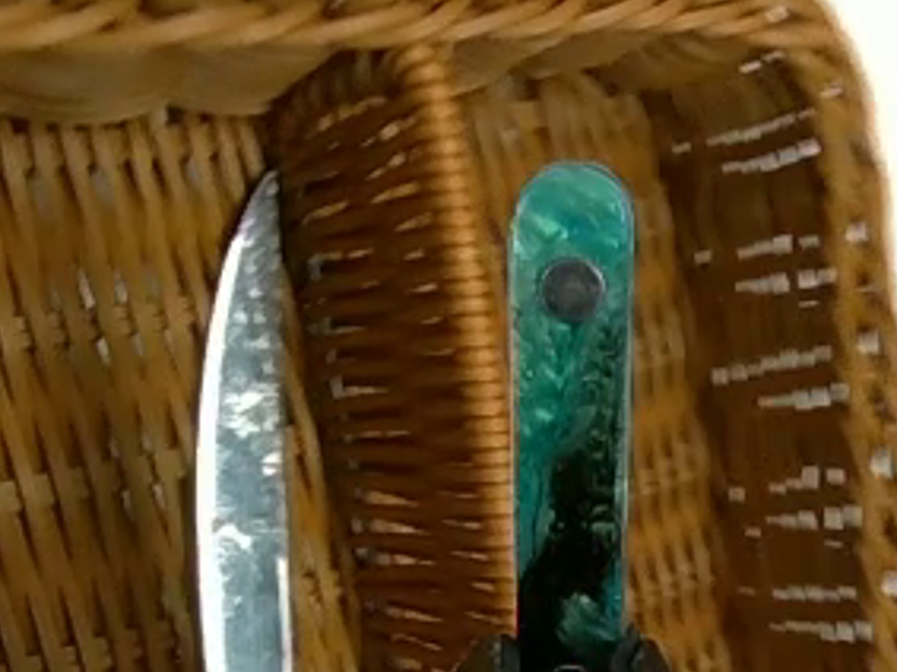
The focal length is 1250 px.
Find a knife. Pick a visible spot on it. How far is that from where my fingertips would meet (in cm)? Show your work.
Where the fingertips would meet: pixel (569, 664), depth ≈ 14.9 cm
Knife: pixel (245, 445), depth ≈ 23.7 cm
Ahead = object depth − fingertip depth = 23.7 − 14.9 = 8.8 cm
Right of the fingertips ≈ -6.6 cm
Down from the fingertips ≈ -3.2 cm
Straight-line distance = √(ahead² + right² + down²) = √(8.8² + (-6.6)² + (-3.2)²) = 11.5 cm
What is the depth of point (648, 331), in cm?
29.2
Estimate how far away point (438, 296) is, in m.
0.209
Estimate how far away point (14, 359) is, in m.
0.214
